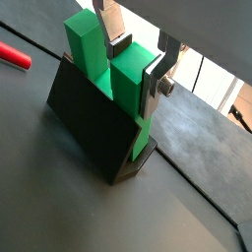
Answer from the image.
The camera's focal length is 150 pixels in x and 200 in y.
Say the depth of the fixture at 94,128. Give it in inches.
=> 6.1
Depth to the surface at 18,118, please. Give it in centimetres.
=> 13.2
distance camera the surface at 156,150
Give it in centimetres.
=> 36.4
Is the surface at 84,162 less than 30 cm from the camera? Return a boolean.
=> true
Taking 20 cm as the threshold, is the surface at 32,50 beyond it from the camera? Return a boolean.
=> true
